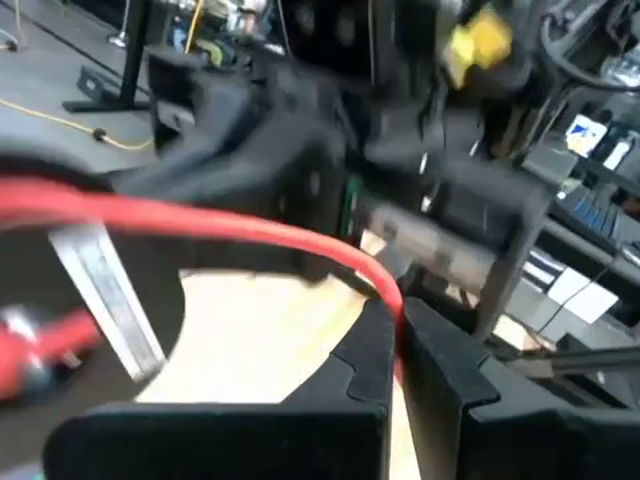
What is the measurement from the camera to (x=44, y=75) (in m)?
2.764

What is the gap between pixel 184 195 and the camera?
123mm

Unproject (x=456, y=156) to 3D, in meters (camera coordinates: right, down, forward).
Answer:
(0.039, -0.024, 0.122)

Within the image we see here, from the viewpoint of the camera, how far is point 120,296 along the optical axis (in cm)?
9.0

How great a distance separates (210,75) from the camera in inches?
7.26

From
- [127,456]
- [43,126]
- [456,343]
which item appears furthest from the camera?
[43,126]

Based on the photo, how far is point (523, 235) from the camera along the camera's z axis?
0.364 ft

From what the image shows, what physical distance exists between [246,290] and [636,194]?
341.6 centimetres

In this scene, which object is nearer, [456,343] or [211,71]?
[456,343]

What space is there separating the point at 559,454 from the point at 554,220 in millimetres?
906

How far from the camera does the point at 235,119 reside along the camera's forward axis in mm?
148

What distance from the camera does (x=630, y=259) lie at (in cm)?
76.9

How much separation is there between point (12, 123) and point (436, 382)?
2652mm

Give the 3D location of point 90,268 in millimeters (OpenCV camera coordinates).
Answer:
(-43, 5, 83)

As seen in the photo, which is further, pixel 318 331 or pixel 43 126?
pixel 43 126

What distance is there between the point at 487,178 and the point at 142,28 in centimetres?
314.4

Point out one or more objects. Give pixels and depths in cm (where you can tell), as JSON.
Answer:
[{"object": "red connector", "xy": [2, 354], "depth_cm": 7.6}, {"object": "single red strand", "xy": [383, 279]}]

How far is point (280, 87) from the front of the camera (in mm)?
156
